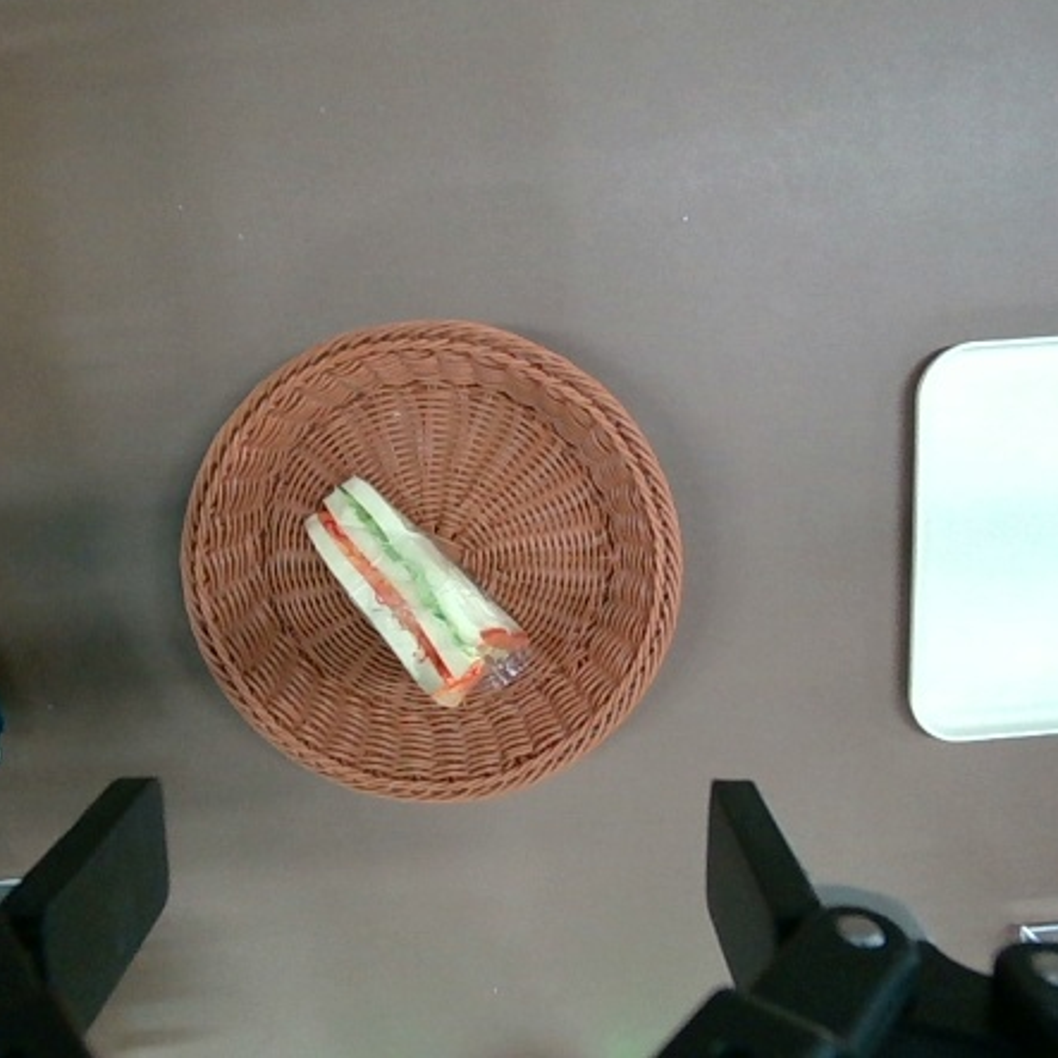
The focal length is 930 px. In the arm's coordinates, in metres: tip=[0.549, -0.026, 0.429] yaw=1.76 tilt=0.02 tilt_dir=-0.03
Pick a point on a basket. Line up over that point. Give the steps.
Basket: at (579, 423)
Spot straight below the gripper: (491, 462)
Offset right in the image ≈ 0.053 m
Offset up in the image ≈ 0.025 m
Image right, in the arm's axes = (cos(yaw), sin(yaw)) = (cos(1.76), sin(1.76)) = (-0.188, 0.982)
Image up, in the arm's axes = (-sin(yaw), cos(yaw)) = (-0.982, -0.188)
Move = offset right · image right + offset up · image up = 0.053 · (-0.188, 0.982) + 0.025 · (-0.982, -0.188) = (-0.035, 0.047) m
Goal = tip + move = (0.549, -0.026) + (-0.035, 0.047) = (0.514, 0.021) m
Distance to move = √((-0.035)² + 0.047²) = 0.059 m
Already lined up (within 0.02 m)? 0.059 ≥ 0.02, so no
